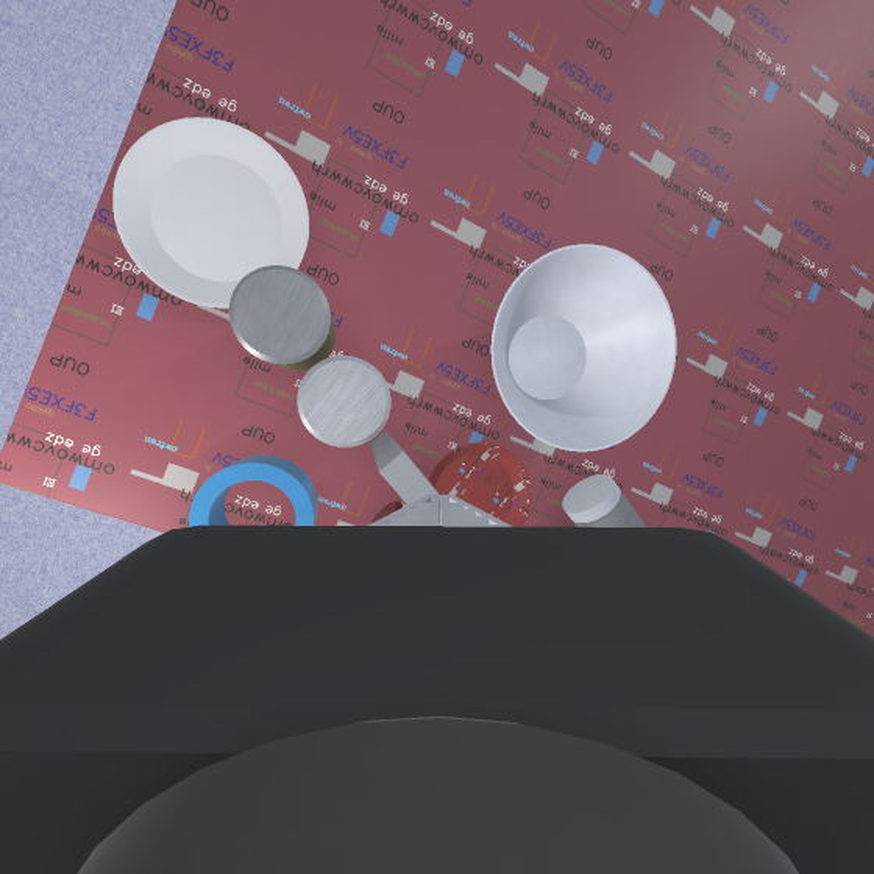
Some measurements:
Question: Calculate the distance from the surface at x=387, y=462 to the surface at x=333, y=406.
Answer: 7.3 cm.

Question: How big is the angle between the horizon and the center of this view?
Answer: 77 degrees.

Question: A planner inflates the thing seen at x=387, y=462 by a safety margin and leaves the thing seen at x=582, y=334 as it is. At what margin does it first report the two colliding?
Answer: 9.8 cm.

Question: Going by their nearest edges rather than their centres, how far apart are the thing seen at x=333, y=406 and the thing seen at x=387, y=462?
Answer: 1.4 cm.

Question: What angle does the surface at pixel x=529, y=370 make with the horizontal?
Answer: 0 degrees.

